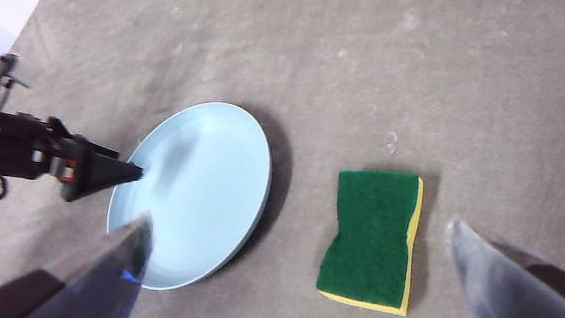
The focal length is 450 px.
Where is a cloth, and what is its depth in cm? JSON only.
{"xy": [373, 238], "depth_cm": 33.8}
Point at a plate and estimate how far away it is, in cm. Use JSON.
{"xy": [200, 188], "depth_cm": 47.6}
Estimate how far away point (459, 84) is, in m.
0.399
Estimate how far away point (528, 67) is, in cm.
37.6
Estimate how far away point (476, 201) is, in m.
0.348
